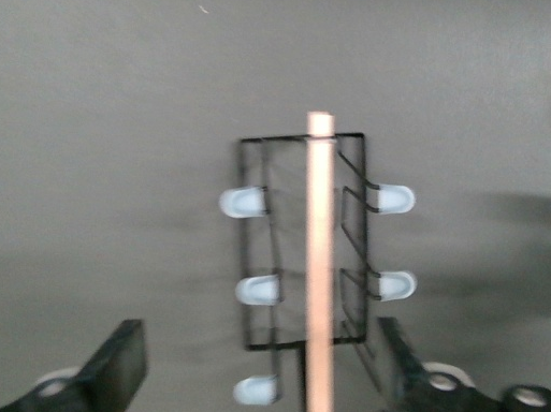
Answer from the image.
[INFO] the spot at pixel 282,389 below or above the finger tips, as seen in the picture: Below.
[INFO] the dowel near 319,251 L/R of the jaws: Right.
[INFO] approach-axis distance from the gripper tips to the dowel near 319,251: 5 inches.
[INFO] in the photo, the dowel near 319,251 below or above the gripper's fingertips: Above.
